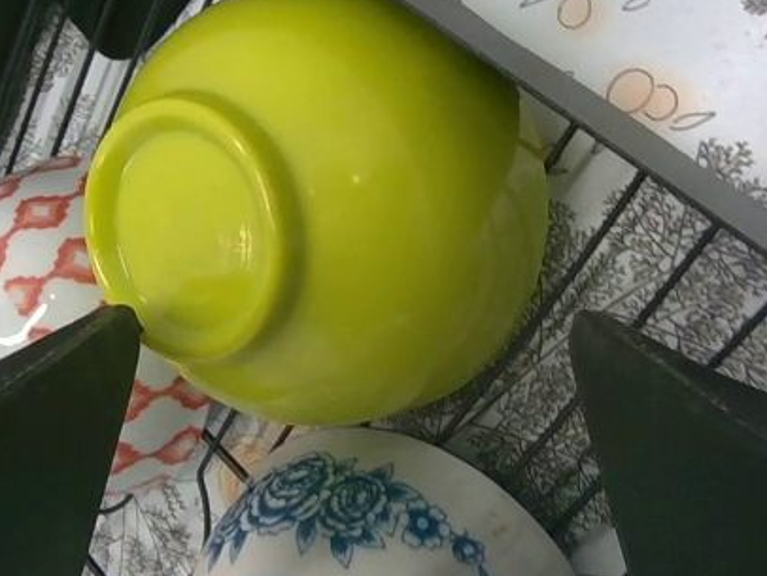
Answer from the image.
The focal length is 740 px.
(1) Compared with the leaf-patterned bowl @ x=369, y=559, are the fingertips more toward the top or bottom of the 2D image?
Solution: top
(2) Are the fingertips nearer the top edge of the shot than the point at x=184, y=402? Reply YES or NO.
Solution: YES
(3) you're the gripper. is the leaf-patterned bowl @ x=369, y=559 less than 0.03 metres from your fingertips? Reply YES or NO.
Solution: NO
